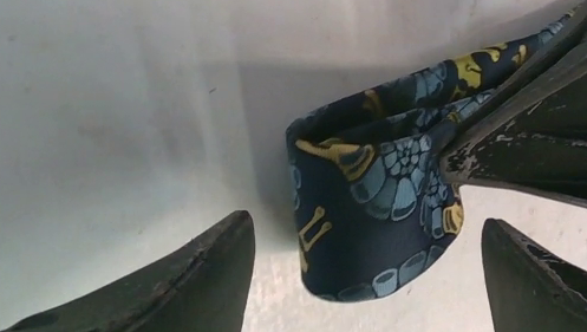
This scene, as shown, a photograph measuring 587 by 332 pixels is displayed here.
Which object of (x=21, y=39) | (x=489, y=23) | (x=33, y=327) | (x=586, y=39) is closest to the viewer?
(x=33, y=327)

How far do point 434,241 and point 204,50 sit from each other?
98mm

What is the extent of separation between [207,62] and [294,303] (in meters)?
0.094

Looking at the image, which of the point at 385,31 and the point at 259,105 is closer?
the point at 259,105

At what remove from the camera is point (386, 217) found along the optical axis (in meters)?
0.152

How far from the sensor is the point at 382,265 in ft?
0.508

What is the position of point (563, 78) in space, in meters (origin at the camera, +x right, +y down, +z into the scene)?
(0.084, -0.027, 0.147)

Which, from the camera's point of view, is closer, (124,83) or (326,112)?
(124,83)

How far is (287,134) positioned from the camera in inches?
7.14

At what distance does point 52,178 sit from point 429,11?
159 mm

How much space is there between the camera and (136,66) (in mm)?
156

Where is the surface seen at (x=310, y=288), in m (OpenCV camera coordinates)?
(0.006, 0.039, 0.163)

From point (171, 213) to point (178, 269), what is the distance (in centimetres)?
6.4

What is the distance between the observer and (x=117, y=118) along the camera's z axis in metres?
0.155

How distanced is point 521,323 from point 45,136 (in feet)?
0.423

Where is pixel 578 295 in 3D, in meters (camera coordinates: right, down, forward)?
(0.049, 0.022, 0.081)

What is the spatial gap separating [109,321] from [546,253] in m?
0.084

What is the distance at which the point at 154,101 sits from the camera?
0.524 feet

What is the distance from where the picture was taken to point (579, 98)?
150mm

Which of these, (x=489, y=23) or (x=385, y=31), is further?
(x=489, y=23)

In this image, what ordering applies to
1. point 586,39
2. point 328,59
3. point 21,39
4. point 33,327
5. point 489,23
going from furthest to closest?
point 489,23 > point 328,59 > point 586,39 > point 21,39 > point 33,327

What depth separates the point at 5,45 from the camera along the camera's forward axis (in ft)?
0.457

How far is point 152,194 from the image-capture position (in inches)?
6.41
